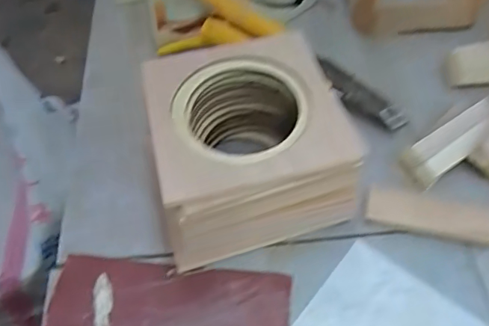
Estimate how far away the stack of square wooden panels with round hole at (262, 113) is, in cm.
36.2
